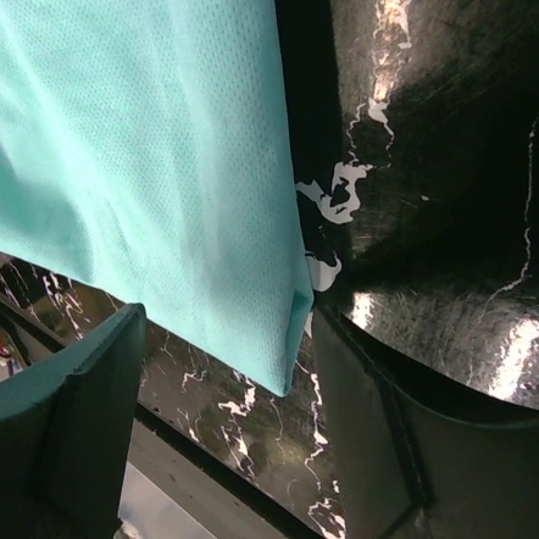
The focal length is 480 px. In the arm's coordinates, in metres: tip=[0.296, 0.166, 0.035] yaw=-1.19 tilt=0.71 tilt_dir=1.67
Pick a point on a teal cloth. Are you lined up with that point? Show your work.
Teal cloth: at (72, 109)
Spot straight below the gripper: (234, 307)
Offset right in the picture ≈ -0.069 m
Offset up in the picture ≈ 0.047 m
Picture right, in the arm's axes = (cos(yaw), sin(yaw)) = (cos(-1.19), sin(-1.19)) = (0.372, -0.928)
Picture up, in the arm's axes = (-sin(yaw), cos(yaw)) = (0.928, 0.372)
Move = offset right × picture right + offset up × picture up = -0.069 × (0.372, -0.928) + 0.047 × (0.928, 0.372) = (0.018, 0.082) m
Goal = tip + move = (0.296, 0.166) + (0.018, 0.082) = (0.314, 0.248) m
Distance to move = √(0.018² + 0.082²) = 0.084 m
Lined up (within 0.02 m)? 0.084 ≥ 0.02, so no
